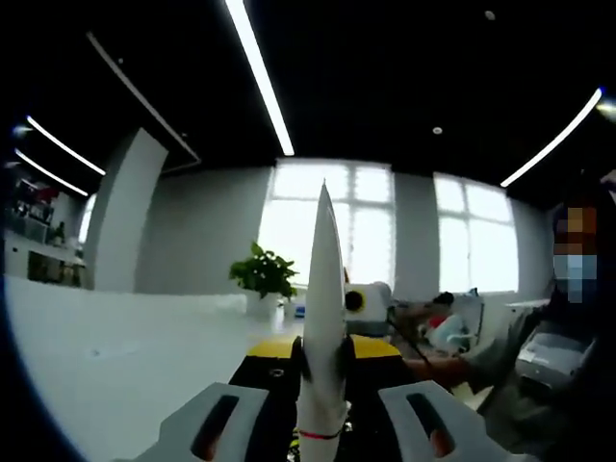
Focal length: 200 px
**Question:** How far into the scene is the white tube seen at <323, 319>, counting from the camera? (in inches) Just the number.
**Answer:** 4

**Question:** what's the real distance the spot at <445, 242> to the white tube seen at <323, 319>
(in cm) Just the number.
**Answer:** 284

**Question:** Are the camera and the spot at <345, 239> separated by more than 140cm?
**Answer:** Yes.

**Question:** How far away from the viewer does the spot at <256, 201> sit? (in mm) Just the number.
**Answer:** 2698

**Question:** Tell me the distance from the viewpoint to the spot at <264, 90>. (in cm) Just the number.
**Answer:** 144

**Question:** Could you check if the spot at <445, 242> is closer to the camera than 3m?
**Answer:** Yes.

